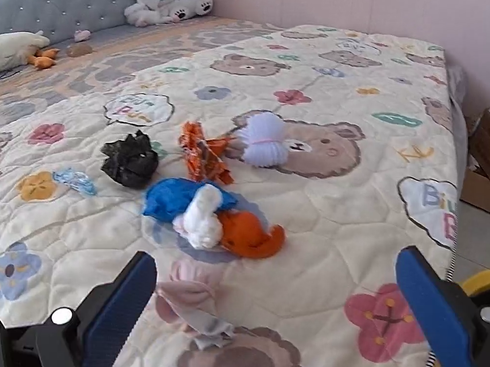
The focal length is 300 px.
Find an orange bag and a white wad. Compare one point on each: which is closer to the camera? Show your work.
Orange bag: at (251, 237), depth ≈ 27.6 cm
White wad: at (203, 218), depth ≈ 24.3 cm
Depths: 24.3 < 27.6
Closer: white wad
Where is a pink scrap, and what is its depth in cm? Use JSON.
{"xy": [188, 291], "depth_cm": 19.7}
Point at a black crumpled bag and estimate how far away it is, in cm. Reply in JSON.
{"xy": [129, 159], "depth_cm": 34.5}
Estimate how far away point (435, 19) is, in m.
1.308
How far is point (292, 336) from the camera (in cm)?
21.5
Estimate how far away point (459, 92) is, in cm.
100.5
